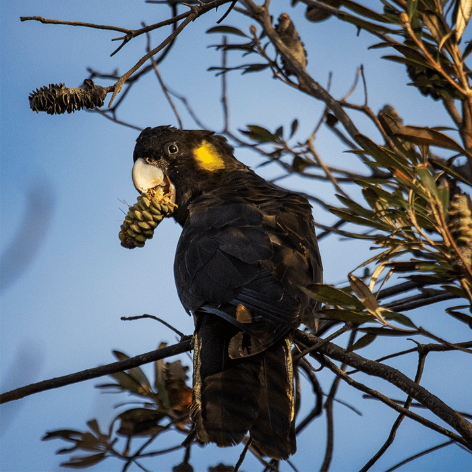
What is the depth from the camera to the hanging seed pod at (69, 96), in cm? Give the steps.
Edges: (28, 99), (113, 87)
Physical span across the line of sight ≈ 8.8 cm
Apparent span = sqrt((113 - 28)^2 + (99 - 87)^2) = 86 px
Focal length ≈ 11260 px
Distance = focal length * physical span / apparent span = 11260 * 8.8 / 86 = 1152.2 cm
